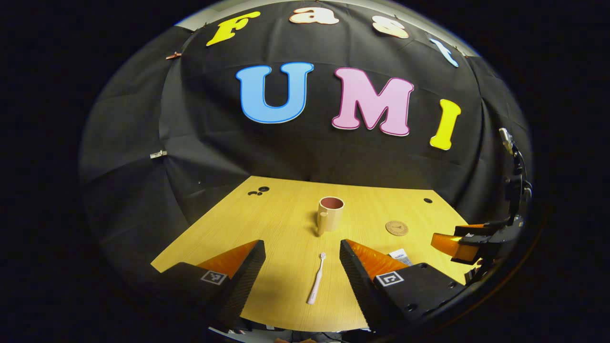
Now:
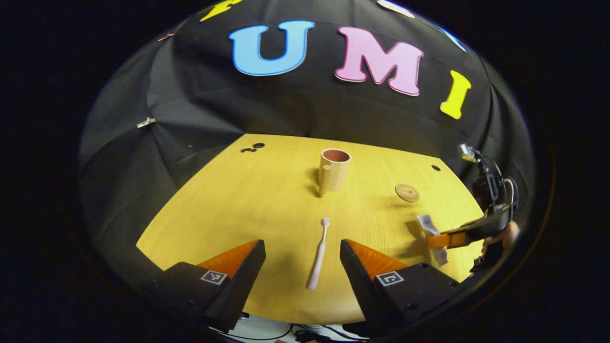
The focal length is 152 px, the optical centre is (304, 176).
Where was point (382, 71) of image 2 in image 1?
[374, 116]
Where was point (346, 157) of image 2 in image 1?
[340, 204]
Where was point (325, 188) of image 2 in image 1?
[322, 229]
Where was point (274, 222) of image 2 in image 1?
[279, 257]
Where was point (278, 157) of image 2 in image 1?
[282, 200]
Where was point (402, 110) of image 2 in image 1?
[393, 151]
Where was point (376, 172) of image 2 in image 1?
[368, 211]
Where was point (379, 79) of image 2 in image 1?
[371, 125]
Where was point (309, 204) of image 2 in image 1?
[308, 242]
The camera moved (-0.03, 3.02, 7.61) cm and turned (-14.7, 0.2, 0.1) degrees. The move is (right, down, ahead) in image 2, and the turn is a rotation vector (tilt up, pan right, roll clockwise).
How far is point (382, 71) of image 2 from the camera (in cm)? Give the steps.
Match in image 1: (374, 116)
Lens distortion: too large to triangulate
Estimated depth ≈ 38.2 cm
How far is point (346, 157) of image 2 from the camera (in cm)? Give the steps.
Match in image 1: (340, 204)
Lens distortion: small
With the camera's turn undone = (340, 204) rotated by (14.7, -0.2, -0.1) degrees = (339, 165)
Shift in y = 165 − 157 = 8 px, too small to triangulate
Estimated depth ≈ 38.2 cm
